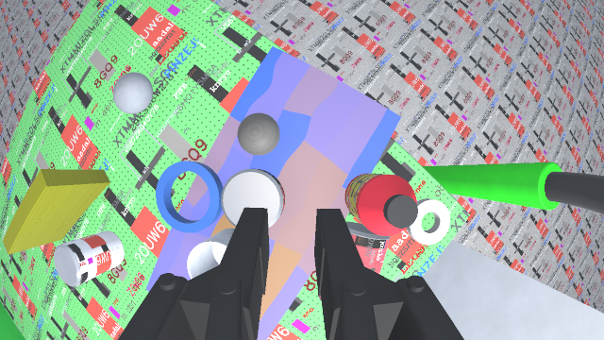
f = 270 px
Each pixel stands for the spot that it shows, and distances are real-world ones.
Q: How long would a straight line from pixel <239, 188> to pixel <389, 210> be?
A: 0.20 meters
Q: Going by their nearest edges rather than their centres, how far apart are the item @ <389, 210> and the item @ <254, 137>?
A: 0.11 meters
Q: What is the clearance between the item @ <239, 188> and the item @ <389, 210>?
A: 0.08 meters
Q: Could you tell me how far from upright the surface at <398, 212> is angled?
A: 90 deg
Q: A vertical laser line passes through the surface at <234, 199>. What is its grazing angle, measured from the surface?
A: 90 deg
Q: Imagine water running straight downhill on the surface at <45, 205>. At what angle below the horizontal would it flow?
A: 90 deg
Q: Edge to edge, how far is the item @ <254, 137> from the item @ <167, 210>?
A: 0.06 meters
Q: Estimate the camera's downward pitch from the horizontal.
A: 89 deg
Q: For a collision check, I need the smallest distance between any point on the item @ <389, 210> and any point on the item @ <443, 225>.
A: 0.04 meters
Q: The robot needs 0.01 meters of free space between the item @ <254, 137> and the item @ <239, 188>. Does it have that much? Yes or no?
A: yes
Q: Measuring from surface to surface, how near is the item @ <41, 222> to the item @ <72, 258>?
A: 0.06 meters
